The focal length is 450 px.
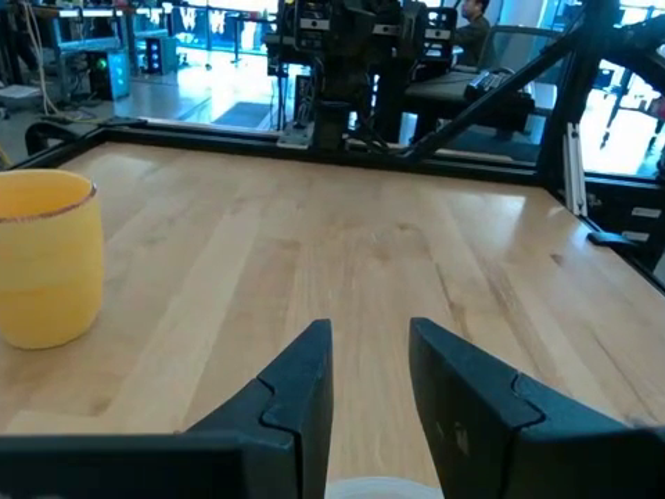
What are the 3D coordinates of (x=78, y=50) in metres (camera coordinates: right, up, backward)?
(-2.270, 1.775, -3.958)

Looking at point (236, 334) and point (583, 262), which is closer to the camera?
point (236, 334)

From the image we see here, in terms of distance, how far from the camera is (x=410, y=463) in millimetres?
249

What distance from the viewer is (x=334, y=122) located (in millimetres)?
718

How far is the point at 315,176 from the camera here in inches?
26.17

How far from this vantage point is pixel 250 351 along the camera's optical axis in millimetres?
318

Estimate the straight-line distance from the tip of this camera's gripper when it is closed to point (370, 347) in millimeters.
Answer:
232

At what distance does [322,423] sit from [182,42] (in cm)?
534.0

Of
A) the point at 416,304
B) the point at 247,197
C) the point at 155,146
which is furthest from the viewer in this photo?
the point at 155,146

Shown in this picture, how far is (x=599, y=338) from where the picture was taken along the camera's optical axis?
37.3 centimetres

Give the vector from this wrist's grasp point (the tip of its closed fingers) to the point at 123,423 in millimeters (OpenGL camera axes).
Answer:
(-128, -79, -143)

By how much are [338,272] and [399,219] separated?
15.7cm

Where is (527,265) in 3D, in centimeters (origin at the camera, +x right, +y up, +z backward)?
(20.7, -1.7, -48.0)

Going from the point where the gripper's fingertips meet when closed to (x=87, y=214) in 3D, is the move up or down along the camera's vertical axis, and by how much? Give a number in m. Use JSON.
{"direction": "up", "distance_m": 0.043}

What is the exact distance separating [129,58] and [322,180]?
15.270 feet

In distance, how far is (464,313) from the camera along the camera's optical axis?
15.22 inches

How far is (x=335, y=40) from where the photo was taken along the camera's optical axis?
0.501 meters

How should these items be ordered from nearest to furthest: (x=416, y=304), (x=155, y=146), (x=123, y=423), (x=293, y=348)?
1. (x=293, y=348)
2. (x=123, y=423)
3. (x=416, y=304)
4. (x=155, y=146)

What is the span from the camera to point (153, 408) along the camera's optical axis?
26.5 cm

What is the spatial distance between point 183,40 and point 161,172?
187.15 inches

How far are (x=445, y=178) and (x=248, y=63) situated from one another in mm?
4992

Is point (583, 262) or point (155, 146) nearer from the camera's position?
point (583, 262)

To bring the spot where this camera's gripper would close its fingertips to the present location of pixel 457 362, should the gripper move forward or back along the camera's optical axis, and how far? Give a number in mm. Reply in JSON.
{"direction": "back", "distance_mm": 29}

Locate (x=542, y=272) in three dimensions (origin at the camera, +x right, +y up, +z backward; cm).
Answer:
(21.9, -2.4, -47.0)

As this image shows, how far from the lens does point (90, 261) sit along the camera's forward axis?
11.47 inches

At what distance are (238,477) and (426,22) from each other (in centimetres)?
56.8

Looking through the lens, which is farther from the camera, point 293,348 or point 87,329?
point 87,329
